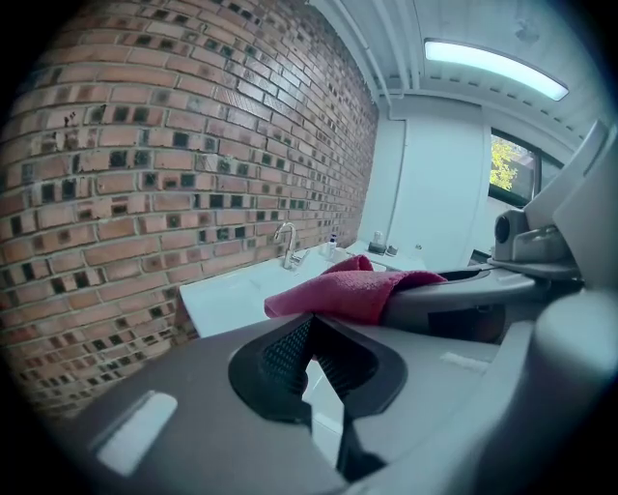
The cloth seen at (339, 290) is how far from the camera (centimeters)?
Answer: 10.0 centimeters
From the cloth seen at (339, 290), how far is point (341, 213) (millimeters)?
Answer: 1218 millimeters
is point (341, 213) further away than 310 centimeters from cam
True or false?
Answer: false
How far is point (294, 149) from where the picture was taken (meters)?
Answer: 0.612 meters
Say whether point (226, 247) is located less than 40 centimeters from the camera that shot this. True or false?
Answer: false
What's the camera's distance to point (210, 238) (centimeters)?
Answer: 45.0 centimeters
